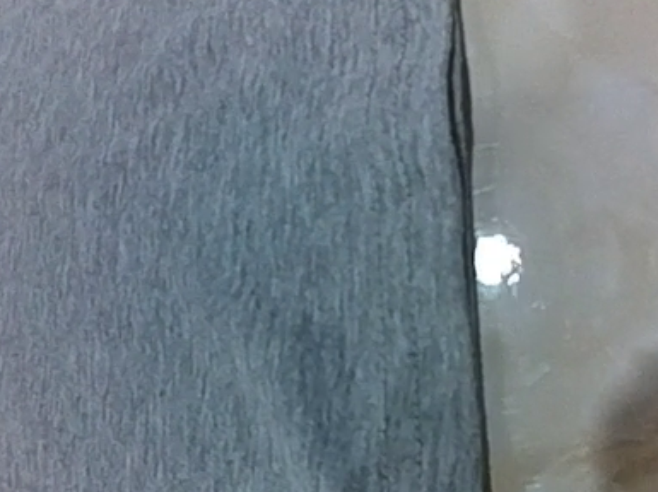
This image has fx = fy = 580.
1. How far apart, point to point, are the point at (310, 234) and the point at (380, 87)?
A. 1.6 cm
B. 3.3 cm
B
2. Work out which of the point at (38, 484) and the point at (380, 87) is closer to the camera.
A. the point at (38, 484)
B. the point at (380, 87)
B
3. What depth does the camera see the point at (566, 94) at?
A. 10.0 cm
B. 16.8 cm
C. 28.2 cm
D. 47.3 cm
A
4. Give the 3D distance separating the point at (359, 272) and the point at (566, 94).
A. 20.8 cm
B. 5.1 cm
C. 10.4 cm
B
